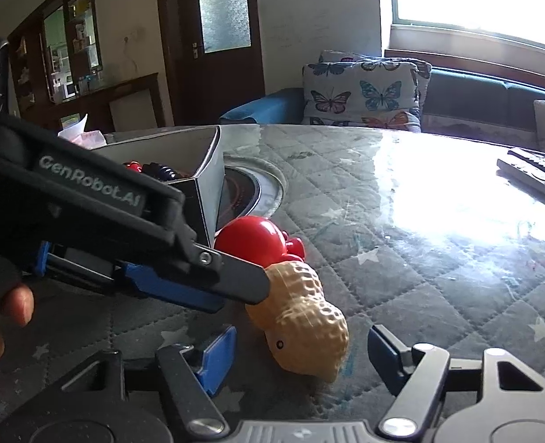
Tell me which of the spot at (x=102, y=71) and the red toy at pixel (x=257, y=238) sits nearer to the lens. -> the red toy at pixel (x=257, y=238)
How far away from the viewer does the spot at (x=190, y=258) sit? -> about 13 centimeters
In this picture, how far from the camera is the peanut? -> about 15 centimeters
